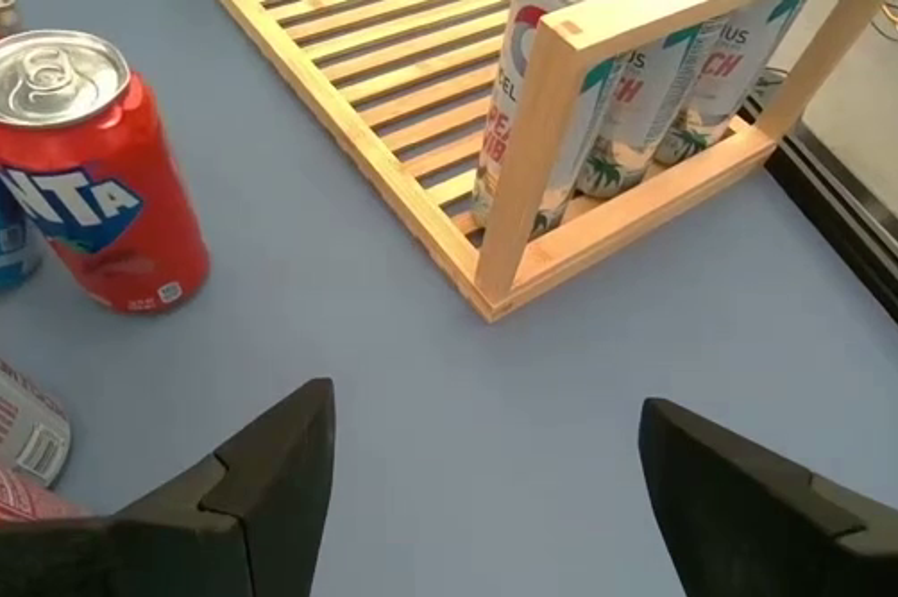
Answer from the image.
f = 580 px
Operator: How wide is the red Fanta can near (68,118), for grasping purposes?
A. 12 centimetres
B. 7 centimetres
Robot: B
